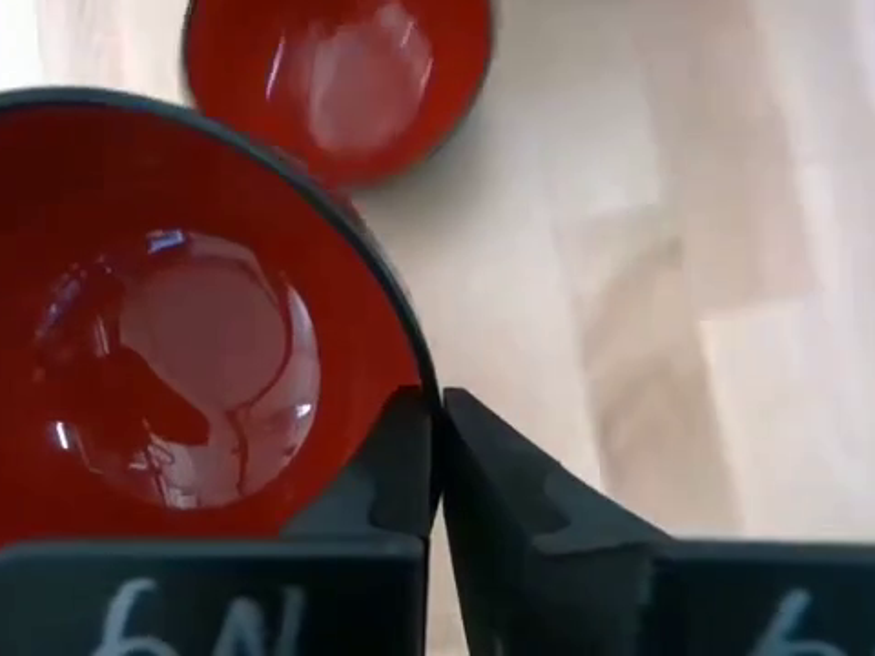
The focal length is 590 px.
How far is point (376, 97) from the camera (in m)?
0.24
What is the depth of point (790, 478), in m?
0.23
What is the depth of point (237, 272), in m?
0.14
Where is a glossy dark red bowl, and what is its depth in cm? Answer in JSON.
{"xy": [343, 79], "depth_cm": 24.1}
